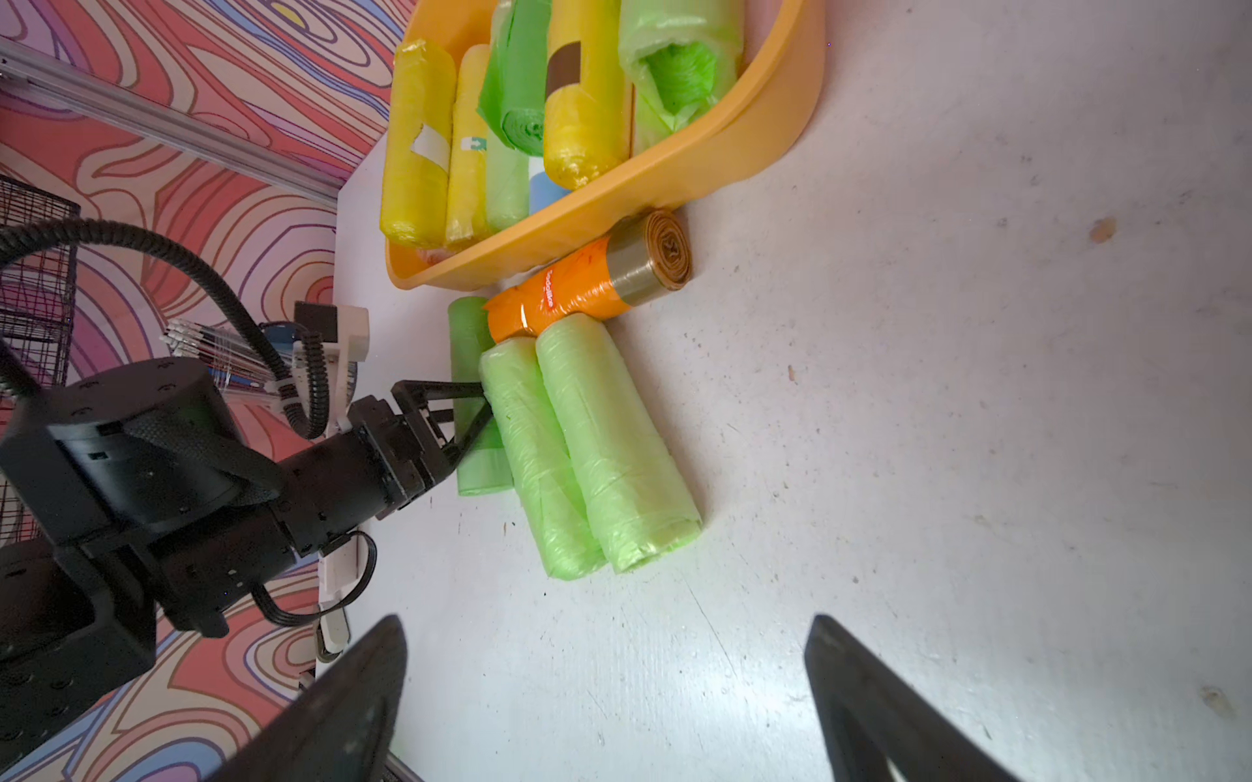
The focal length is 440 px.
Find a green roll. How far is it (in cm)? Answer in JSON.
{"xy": [641, 506], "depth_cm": 21.9}
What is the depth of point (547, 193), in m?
0.289
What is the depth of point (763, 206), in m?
0.235
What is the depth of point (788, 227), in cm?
22.5
